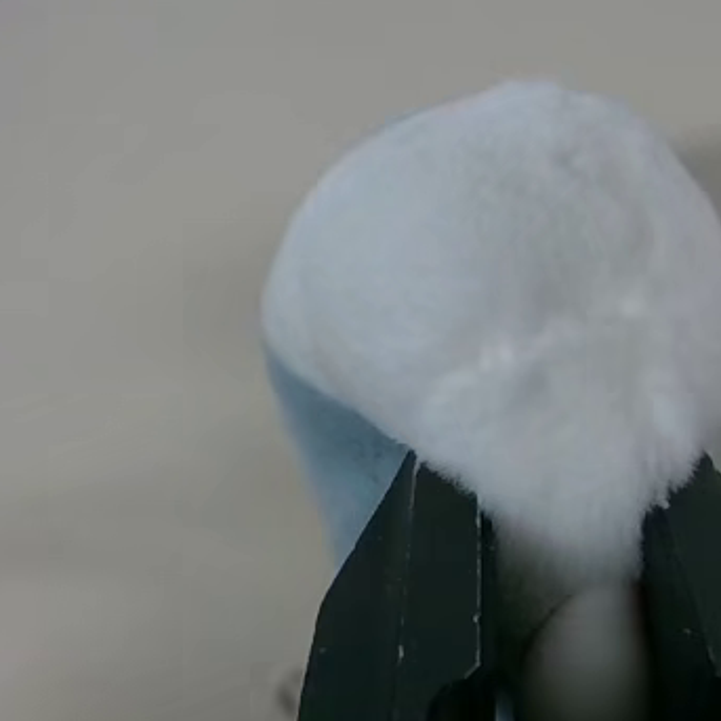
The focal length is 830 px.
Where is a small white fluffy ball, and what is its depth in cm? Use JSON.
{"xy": [516, 320], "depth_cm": 7.2}
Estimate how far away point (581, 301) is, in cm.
7.2
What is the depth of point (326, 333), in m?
0.082
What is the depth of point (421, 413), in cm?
7.4
